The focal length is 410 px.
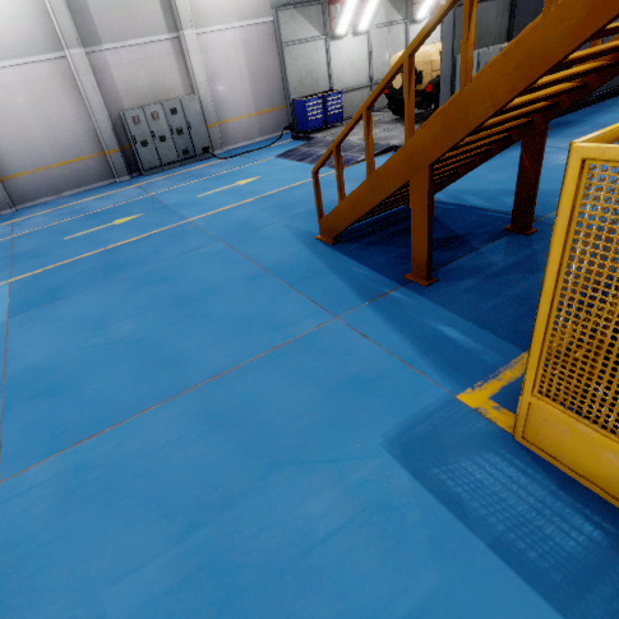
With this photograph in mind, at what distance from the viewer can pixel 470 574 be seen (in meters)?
2.54

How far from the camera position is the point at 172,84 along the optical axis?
15424 millimetres

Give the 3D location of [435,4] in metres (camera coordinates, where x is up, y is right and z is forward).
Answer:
(12.30, 5.06, 17.60)

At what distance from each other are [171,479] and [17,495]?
1.48 meters

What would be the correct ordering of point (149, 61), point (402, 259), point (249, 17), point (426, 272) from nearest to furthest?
point (426, 272) → point (402, 259) → point (149, 61) → point (249, 17)

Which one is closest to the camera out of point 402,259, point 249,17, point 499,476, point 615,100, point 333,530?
point 333,530

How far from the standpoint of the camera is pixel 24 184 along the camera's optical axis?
14.0 m

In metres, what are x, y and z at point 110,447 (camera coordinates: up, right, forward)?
(-1.37, -1.98, 3.89)

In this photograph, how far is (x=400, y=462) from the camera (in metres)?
3.31

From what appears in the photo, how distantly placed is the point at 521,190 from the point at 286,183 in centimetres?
648

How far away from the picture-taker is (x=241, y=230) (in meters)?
8.68

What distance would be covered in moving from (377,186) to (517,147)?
692 centimetres

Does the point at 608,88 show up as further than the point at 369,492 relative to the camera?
Yes

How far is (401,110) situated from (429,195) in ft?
39.8

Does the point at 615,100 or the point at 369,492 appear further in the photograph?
the point at 615,100

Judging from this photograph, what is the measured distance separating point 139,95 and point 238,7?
4.95 metres

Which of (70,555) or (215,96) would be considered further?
(215,96)

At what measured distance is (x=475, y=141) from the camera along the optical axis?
5384 millimetres

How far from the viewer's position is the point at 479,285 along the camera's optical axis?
5460 millimetres

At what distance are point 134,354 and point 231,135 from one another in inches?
564

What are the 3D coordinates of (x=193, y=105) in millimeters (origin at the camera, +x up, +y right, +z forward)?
(7522, -4356, 15452)

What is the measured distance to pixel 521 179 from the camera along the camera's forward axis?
6.29 m

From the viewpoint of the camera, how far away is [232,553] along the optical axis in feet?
9.31
